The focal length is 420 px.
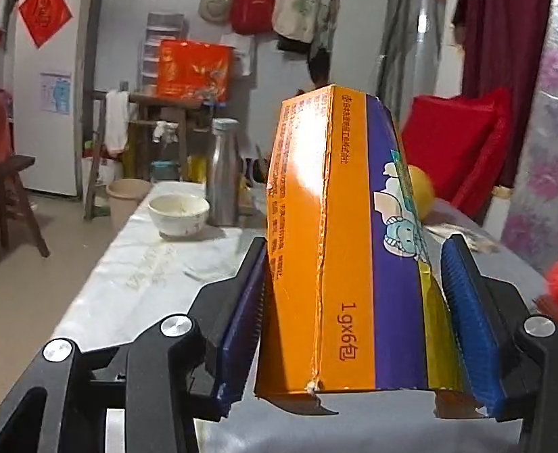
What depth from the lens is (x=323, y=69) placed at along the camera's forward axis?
2.419 meters

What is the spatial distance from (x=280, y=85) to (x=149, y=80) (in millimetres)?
887

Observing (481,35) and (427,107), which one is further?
(427,107)

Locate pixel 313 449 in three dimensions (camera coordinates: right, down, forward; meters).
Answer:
(0.023, 0.219, 0.365)

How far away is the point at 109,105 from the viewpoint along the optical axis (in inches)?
86.08

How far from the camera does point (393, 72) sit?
215.1 cm

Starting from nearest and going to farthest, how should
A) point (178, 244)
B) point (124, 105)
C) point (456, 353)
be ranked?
1. point (456, 353)
2. point (178, 244)
3. point (124, 105)

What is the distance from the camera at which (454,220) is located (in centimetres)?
94.4

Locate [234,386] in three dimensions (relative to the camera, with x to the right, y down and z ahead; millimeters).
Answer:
(-10, 33, 81)

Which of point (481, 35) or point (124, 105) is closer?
point (481, 35)

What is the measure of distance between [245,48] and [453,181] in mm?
1752

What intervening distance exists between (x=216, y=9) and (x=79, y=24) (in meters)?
0.895

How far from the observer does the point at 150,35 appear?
7.971 ft

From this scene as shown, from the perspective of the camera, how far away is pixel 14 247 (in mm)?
1881

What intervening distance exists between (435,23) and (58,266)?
6.945 feet

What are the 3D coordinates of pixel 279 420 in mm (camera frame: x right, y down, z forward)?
(-7, 201, 396)

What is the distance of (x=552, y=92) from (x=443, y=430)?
811 mm

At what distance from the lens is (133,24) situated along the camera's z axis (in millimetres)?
2394

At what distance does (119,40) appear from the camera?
7.972ft

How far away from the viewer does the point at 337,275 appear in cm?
10.0

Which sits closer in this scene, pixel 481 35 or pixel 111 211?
pixel 481 35

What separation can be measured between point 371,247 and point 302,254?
1.8 cm

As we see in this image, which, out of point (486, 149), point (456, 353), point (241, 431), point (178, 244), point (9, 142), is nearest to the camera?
point (456, 353)
